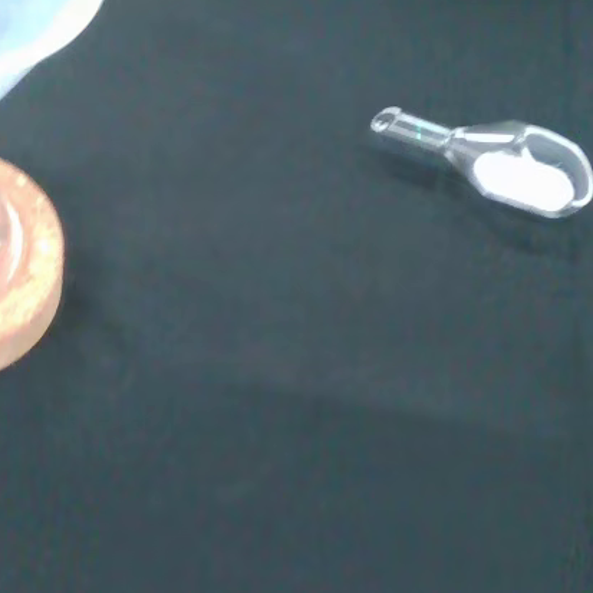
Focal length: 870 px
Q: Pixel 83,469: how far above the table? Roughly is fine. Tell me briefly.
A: It's 0 inches up.
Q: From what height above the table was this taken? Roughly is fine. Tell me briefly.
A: It's 13 inches up.
